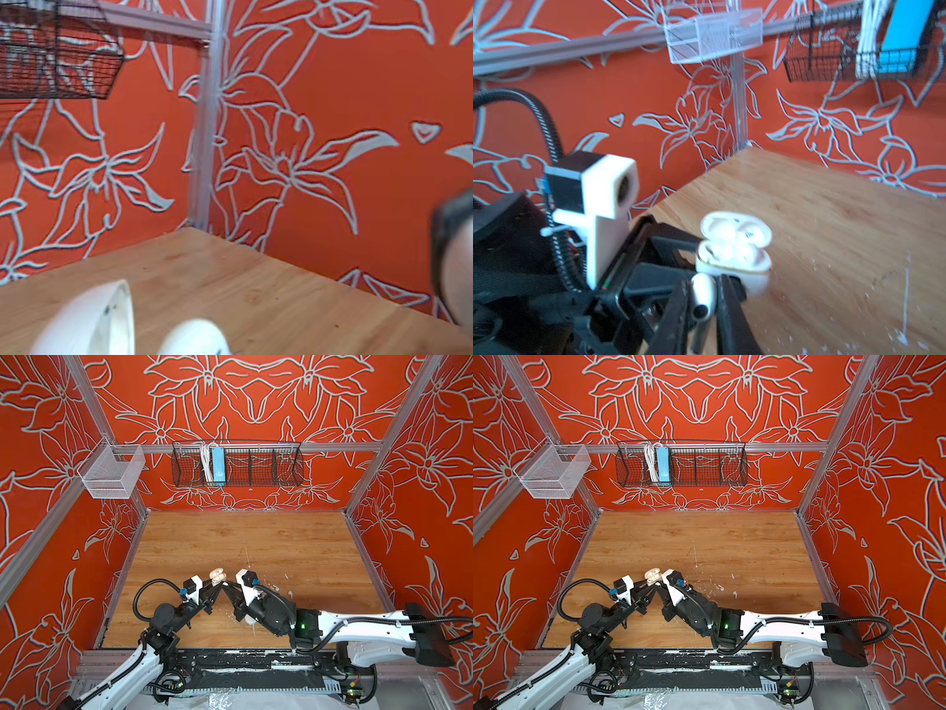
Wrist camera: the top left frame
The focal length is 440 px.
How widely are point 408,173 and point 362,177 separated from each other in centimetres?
7.8

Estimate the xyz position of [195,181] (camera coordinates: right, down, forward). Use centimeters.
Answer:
(-9.8, 1.0, 101.5)

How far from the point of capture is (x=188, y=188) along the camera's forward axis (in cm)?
100.9

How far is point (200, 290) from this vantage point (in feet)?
2.265

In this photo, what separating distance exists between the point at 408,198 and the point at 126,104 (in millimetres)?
520

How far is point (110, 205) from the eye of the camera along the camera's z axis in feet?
2.701

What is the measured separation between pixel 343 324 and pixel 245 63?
0.527 m

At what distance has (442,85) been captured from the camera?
0.739 m

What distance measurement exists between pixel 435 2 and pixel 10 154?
2.253 ft

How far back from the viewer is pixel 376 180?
31.90 inches

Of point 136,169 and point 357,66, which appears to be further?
point 136,169

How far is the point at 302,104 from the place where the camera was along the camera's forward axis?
874mm

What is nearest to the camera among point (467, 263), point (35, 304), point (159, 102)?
point (467, 263)

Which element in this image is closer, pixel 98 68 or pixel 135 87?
pixel 98 68

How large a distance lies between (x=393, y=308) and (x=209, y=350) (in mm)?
688

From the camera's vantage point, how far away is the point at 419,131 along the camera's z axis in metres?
0.765

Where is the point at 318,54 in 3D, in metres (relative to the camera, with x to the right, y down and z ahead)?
(0.146, -0.209, 0.848)

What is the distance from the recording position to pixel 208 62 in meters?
0.963

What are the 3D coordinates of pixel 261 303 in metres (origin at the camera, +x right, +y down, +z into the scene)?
(0.036, 0.180, 0.677)

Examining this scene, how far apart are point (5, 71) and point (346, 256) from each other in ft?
2.132

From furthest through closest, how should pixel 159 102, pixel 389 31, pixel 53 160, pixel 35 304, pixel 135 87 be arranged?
pixel 159 102 > pixel 135 87 > pixel 389 31 > pixel 53 160 > pixel 35 304

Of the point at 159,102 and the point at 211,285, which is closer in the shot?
the point at 211,285

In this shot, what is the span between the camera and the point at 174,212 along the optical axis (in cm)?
98.1
